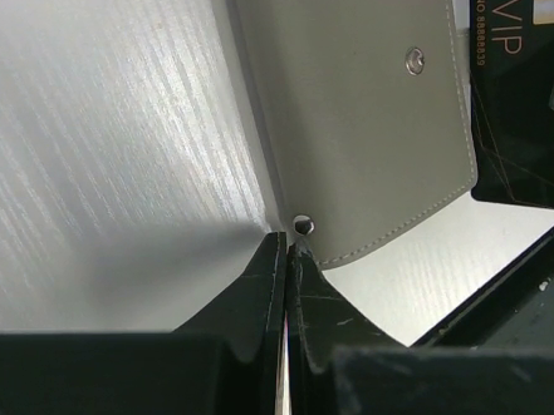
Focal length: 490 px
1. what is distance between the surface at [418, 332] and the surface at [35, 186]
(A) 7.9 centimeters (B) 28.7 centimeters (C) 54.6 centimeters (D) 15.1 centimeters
D
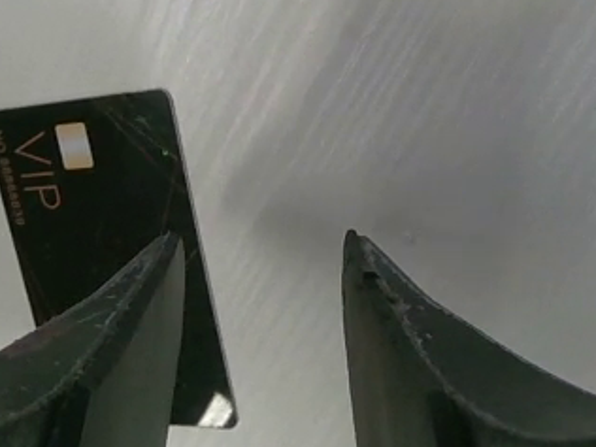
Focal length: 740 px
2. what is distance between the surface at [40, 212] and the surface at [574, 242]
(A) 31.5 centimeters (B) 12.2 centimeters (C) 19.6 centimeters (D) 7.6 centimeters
B
